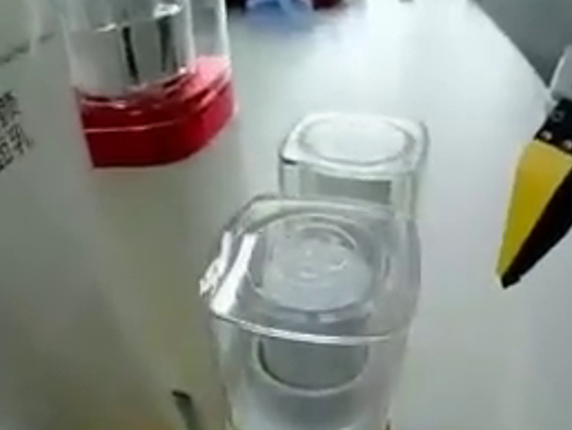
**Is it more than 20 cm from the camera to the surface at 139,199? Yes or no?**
no

